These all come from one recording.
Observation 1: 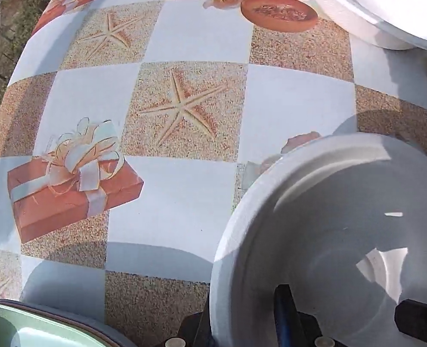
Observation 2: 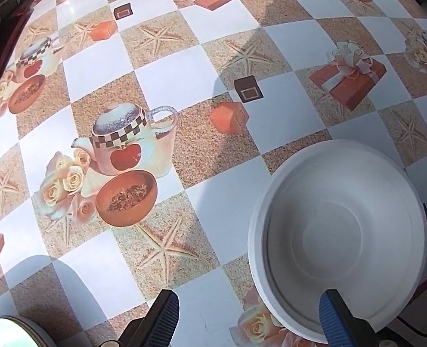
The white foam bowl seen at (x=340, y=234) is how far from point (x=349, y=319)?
~0.121 m.
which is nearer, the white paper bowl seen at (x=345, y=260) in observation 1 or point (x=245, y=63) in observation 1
The white paper bowl seen at (x=345, y=260) in observation 1.
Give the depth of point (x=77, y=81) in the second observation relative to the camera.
~0.220 m.
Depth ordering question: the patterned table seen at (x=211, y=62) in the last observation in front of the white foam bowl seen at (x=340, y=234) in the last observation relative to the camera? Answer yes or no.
No.
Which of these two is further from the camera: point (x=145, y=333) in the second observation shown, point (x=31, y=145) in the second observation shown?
Point (x=31, y=145) in the second observation shown.
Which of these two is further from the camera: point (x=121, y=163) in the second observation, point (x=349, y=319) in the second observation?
Point (x=121, y=163) in the second observation.
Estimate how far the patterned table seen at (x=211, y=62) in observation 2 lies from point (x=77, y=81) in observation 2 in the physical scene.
~0.126 m.
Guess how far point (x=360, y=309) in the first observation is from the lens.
~0.110 m.
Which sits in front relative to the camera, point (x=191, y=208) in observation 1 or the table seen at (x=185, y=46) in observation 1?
Point (x=191, y=208) in observation 1.
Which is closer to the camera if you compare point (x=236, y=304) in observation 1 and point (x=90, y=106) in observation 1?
Point (x=236, y=304) in observation 1.
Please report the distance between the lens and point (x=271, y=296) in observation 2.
~0.132 m.
